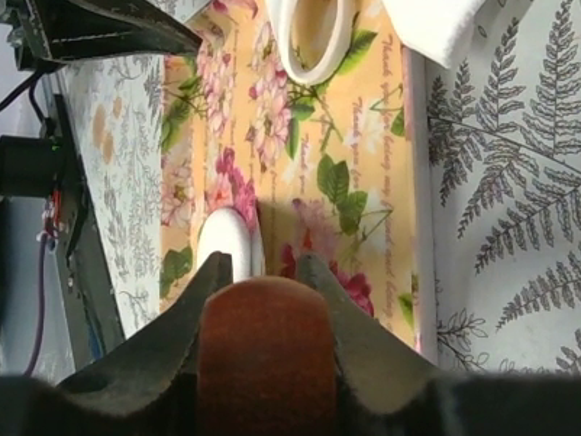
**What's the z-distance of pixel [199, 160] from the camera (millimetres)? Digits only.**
365

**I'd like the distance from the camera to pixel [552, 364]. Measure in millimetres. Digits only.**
174

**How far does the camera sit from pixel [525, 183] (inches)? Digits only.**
7.2

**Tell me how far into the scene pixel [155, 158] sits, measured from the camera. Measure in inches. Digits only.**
17.1

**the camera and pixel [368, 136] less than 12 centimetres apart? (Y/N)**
N

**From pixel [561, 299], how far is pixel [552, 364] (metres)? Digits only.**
0.018

